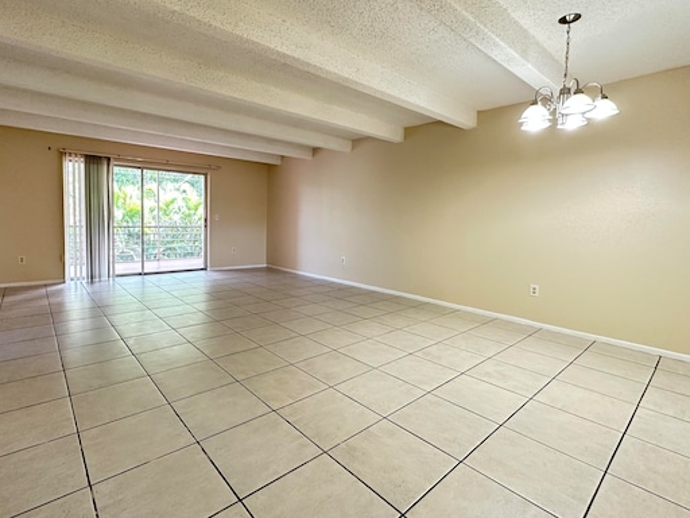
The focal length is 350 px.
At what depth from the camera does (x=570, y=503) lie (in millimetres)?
1597

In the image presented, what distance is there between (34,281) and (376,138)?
231 inches

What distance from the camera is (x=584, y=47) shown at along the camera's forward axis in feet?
8.96

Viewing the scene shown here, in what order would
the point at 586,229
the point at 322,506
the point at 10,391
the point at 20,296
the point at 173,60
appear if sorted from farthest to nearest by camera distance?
the point at 20,296 → the point at 586,229 → the point at 173,60 → the point at 10,391 → the point at 322,506

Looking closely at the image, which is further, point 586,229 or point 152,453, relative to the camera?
point 586,229

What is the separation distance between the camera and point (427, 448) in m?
1.88

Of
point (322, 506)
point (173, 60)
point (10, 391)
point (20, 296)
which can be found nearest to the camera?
point (322, 506)

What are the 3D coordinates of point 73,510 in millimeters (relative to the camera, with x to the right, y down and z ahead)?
(-1065, 974, 1329)

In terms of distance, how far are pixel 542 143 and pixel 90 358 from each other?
15.7 ft

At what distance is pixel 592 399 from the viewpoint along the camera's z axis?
2.50 metres

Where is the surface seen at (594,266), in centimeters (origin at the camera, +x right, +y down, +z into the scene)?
(242, 5, 364)

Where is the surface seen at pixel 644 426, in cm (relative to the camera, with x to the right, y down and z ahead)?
(171, 96, 222)

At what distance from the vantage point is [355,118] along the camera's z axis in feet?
14.3

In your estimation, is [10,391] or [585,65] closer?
[10,391]

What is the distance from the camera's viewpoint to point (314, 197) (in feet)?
22.0

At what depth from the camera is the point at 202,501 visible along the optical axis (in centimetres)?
143

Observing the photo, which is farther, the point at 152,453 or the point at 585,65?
the point at 585,65

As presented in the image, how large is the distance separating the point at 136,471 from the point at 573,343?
3.76m

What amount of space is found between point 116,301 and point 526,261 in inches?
201

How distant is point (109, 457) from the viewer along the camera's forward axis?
162cm

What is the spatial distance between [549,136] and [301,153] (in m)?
4.02

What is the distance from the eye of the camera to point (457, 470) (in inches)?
68.3

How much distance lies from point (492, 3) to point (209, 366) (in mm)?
3082
